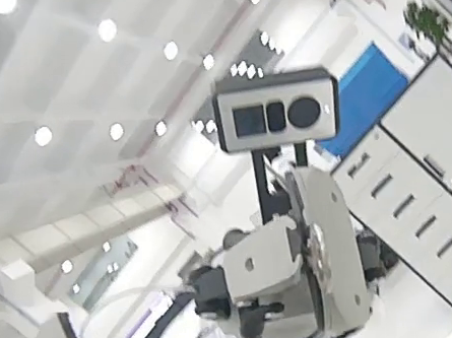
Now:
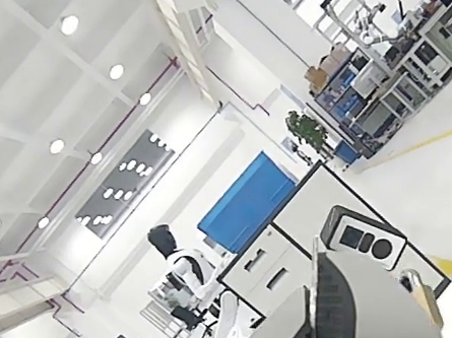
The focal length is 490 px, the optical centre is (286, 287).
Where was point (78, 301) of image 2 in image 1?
[193, 206]
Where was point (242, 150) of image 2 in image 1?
[353, 48]
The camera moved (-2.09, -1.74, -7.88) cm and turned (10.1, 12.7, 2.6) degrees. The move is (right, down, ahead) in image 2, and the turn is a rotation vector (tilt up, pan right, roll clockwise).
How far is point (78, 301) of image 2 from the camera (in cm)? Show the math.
Match in image 1: (193, 206)
Lens distortion: small
Without the rotation = (193, 206) rotated by (-10.1, -12.7, -2.6) degrees = (73, 298)
Shift in x = 73 − 78 = -5 px, too small to triangulate
Depth by eye ≈ 753.1 cm
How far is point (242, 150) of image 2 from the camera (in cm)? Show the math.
Match in image 1: (353, 48)
Lens distortion: small
Without the rotation = (353, 48) rotated by (-10.1, -12.7, -2.6) degrees = (235, 148)
Shift in x = 235 − 242 = -7 px, too small to triangulate
Depth by eye ≈ 716.0 cm
